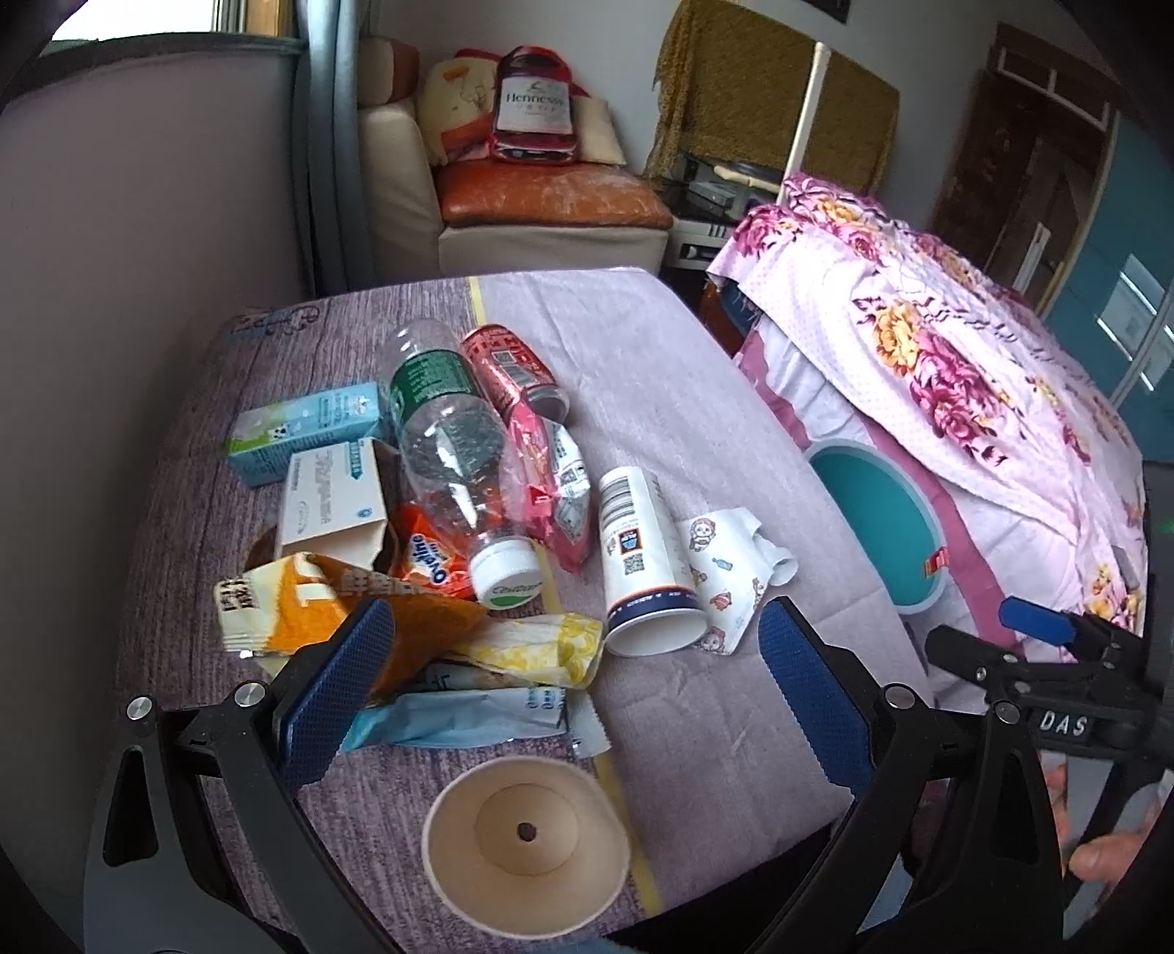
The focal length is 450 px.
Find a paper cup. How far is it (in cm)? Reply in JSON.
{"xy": [654, 607], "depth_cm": 21.5}
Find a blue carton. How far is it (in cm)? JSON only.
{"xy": [266, 435], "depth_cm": 27.3}
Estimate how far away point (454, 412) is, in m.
0.239
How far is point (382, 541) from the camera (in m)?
0.220
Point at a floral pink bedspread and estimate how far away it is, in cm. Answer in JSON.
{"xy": [931, 349], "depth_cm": 46.2}
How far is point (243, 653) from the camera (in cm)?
14.0
